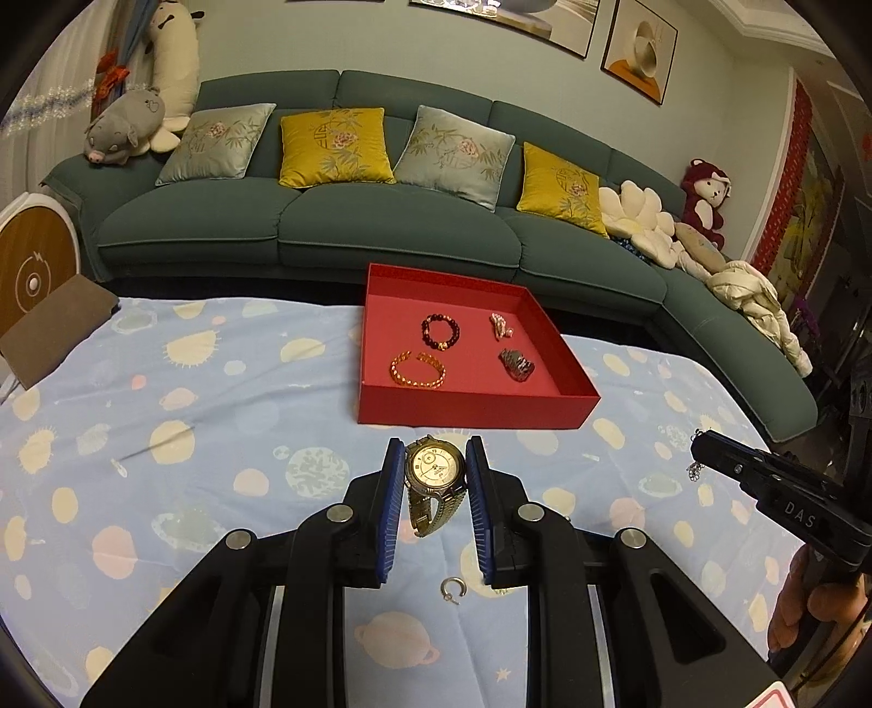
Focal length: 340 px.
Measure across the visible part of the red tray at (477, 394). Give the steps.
Actual span ≈ 24.9 cm
Edge pixels: (361, 343), (574, 356)
Apparent span = √((574 - 361)² + (356 - 343)²) = 213 px
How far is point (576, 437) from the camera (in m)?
0.338
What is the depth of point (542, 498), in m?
0.271
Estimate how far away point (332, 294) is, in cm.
113.5
